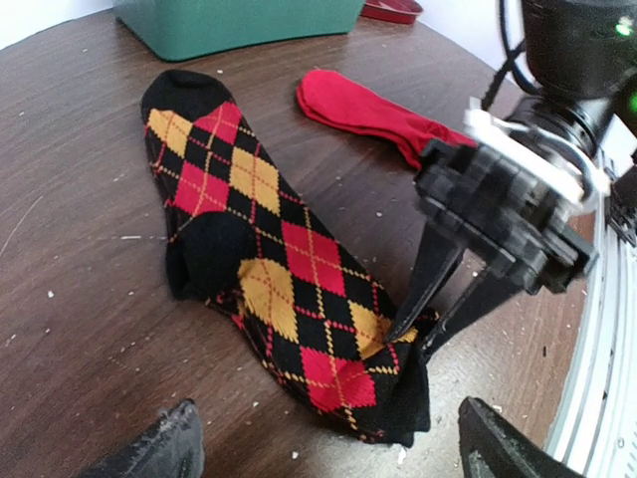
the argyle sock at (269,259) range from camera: 18.1 centimetres
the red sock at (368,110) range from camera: 29.2 centimetres
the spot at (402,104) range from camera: 33.5 centimetres
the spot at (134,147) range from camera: 21.2 centimetres
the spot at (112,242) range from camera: 17.1 centimetres
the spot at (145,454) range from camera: 6.0 centimetres
